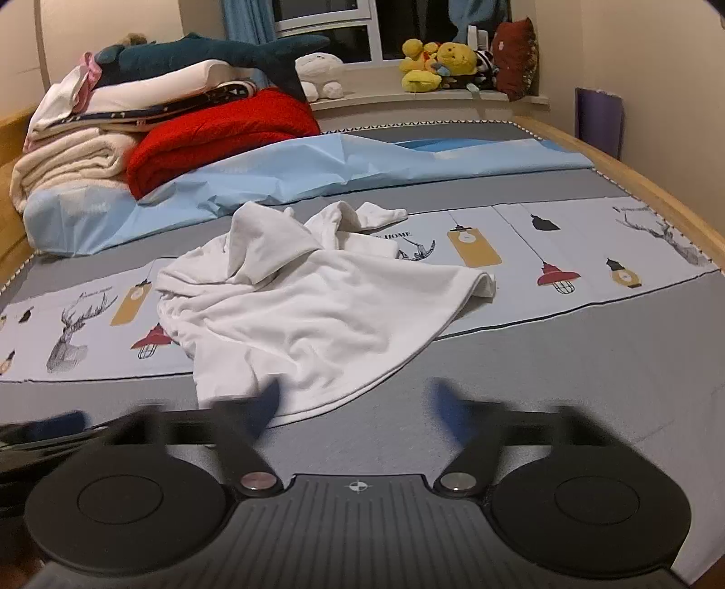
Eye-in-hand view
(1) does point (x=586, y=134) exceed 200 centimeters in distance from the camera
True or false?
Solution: false
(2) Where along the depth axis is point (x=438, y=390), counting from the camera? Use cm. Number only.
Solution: 33.1
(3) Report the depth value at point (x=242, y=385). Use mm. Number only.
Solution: 340
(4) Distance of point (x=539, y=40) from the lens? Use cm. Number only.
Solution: 91.6
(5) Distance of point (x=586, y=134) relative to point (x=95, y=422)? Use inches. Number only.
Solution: 62.4
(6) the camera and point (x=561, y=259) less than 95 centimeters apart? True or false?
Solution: true
